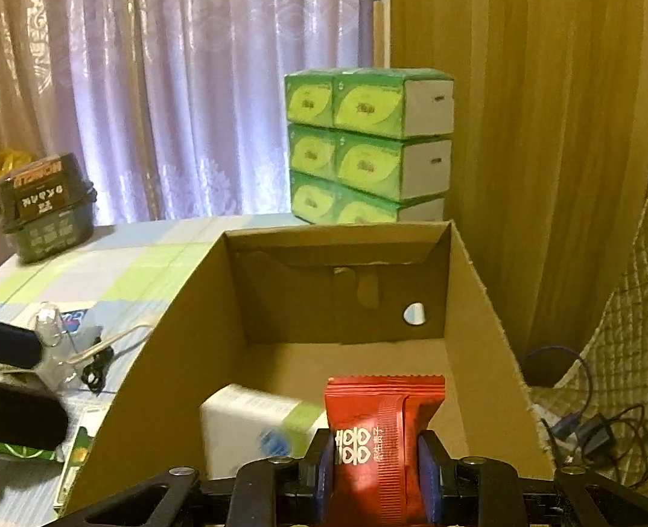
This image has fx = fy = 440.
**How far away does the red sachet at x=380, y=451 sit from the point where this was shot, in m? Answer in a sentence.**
The estimated depth of the red sachet at x=380, y=451 from the camera is 0.125 meters.

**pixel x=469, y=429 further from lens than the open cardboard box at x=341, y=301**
no

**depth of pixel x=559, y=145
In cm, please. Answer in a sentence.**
In this image, the depth of pixel x=559, y=145 is roughly 69.4 centimeters.

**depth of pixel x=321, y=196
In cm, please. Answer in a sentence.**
Seen from the camera, pixel x=321, y=196 lies at a depth of 69.8 centimeters.

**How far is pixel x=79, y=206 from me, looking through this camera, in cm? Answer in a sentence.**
Pixel x=79, y=206 sits 75.9 centimeters from the camera.

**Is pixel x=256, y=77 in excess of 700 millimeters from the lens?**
yes

